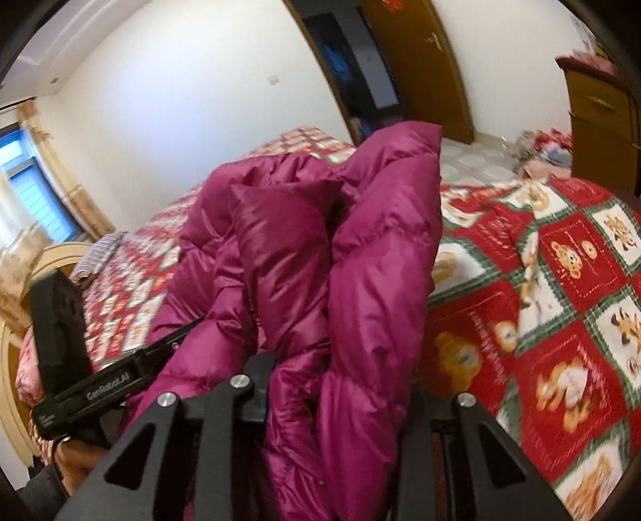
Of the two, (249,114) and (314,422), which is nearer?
(314,422)

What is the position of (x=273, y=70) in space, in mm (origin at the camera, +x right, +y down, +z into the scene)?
(-345, -1775, 1588)

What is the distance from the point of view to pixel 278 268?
88 millimetres

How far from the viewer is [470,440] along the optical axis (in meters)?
0.048

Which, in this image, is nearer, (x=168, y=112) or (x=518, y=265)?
(x=518, y=265)

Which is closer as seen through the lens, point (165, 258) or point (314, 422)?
point (314, 422)

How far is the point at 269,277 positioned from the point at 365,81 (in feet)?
14.201

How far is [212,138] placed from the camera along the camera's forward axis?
182.3 centimetres

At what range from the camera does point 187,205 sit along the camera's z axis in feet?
3.200

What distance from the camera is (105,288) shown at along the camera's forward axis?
0.774 m

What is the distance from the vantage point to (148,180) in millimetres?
1846

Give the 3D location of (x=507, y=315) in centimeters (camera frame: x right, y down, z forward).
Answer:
(13.6, 2.9, 13.1)

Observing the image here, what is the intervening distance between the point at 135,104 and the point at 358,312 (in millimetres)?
2641

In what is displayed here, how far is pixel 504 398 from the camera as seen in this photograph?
4.02 inches

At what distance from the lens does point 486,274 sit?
16.0 cm

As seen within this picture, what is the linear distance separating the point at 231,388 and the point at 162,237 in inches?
35.86

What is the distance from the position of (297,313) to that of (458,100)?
2222 mm

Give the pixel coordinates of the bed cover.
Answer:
[561, 320]
